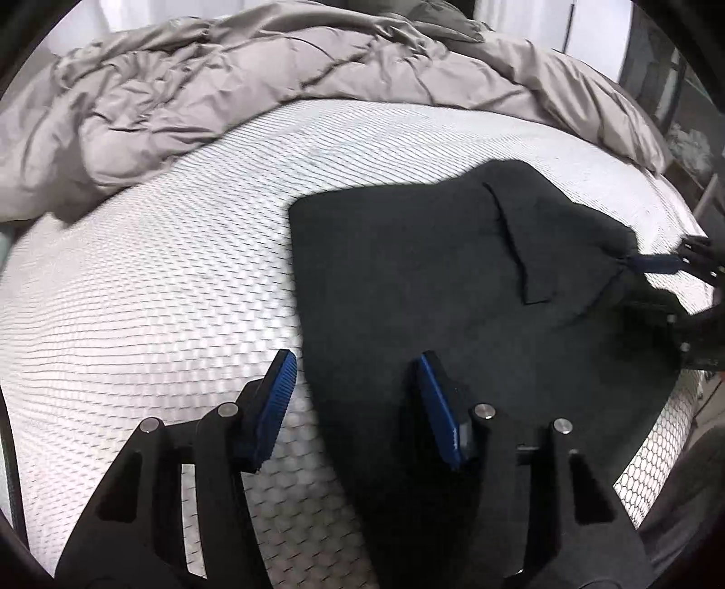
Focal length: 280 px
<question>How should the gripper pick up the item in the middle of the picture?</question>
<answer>Pinch an edge and lift slowly.</answer>
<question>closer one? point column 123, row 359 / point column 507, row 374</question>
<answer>point column 507, row 374</answer>
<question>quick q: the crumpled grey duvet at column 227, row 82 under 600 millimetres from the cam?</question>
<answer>Yep.</answer>
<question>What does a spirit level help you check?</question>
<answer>Whether a surface is level or upright.</answer>
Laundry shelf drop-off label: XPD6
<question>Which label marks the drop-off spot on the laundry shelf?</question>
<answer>The drop-off spot is labelled XPD6.</answer>
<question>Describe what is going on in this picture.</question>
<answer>A black piece of clothing lies on a white, textured bed surface, with a crumpled grey duvet pushed to the far side. Black gripper fingers with blue pads are in the foreground, and another gripper reaches the cloth from the right.</answer>
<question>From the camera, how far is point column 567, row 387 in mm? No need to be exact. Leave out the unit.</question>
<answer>122</answer>
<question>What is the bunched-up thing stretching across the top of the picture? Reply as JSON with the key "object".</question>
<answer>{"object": "grey duvet"}</answer>
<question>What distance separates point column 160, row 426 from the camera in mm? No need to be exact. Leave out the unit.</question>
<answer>66</answer>
